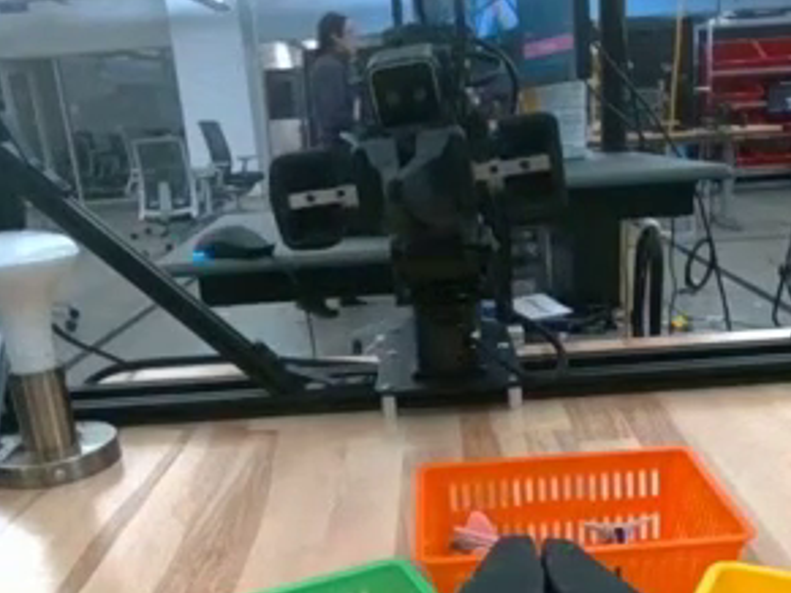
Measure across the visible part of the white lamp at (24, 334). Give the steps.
True span ≈ 18.2 cm
Endpoints: (3, 233), (55, 484)
Span in pixels = √((55 - 3)² + (484 - 233)²) = 256 px
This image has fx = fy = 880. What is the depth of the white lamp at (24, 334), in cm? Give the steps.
Distance = focal length × true span / span in pixels = 880 × 18.2 / 256 = 62.6 cm
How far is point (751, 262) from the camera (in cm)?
358.1
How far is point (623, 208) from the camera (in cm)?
117.2
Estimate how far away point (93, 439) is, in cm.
69.0
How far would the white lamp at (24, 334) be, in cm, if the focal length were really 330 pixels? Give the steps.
Distance = focal length × true span / span in pixels = 330 × 18.2 / 256 = 23.5 cm
